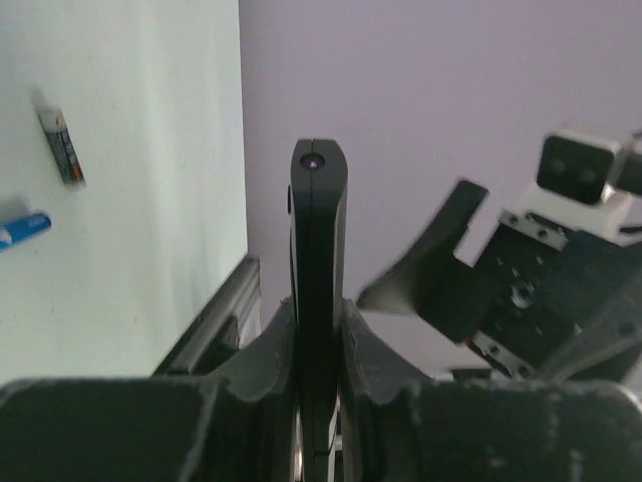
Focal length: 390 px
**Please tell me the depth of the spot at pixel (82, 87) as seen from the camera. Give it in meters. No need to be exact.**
Depth: 0.23 m.

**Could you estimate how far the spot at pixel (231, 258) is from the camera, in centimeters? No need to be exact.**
Roughly 57 cm from the viewpoint.

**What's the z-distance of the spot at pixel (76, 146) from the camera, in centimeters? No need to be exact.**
23 cm from the camera.

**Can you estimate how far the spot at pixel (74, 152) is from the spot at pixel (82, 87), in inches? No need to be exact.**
About 2 in.

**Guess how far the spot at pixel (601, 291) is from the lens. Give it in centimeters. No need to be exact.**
Depth: 21 cm.

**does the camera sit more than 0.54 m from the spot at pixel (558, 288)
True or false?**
false

